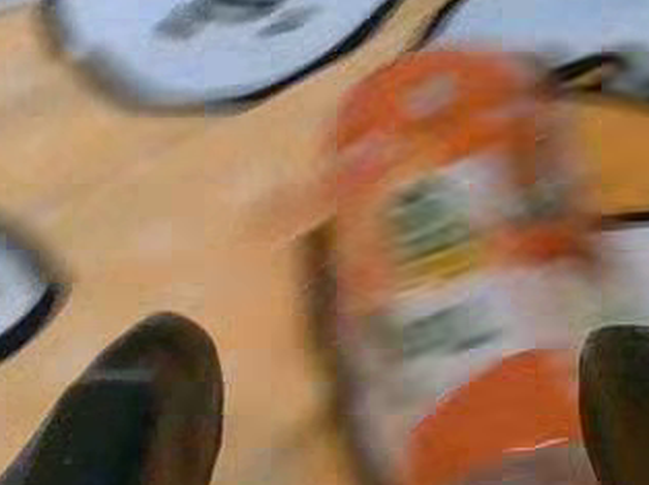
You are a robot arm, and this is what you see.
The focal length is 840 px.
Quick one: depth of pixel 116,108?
244 mm
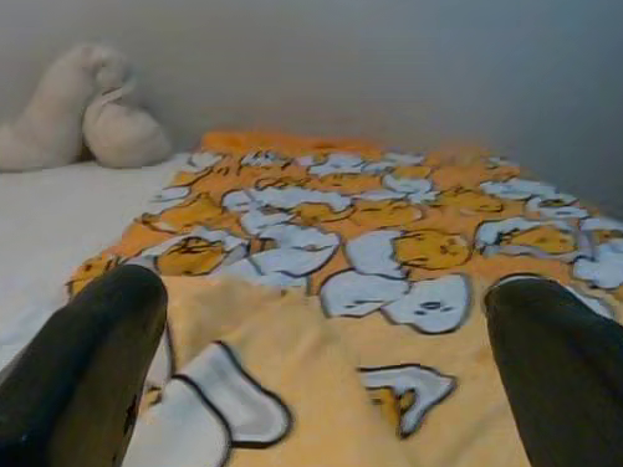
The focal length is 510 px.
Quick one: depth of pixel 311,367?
400 mm
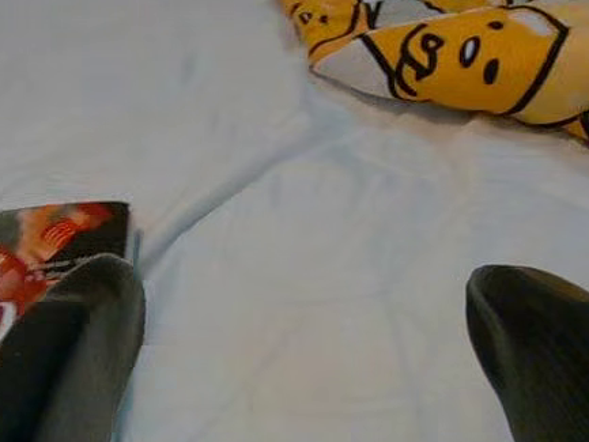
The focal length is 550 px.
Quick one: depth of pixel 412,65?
379 mm
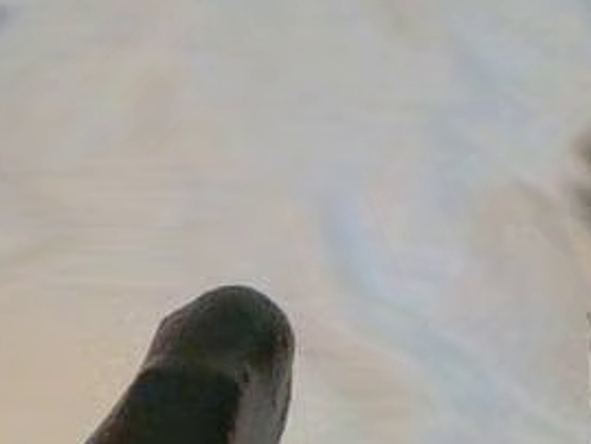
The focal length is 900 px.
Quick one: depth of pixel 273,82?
344 mm
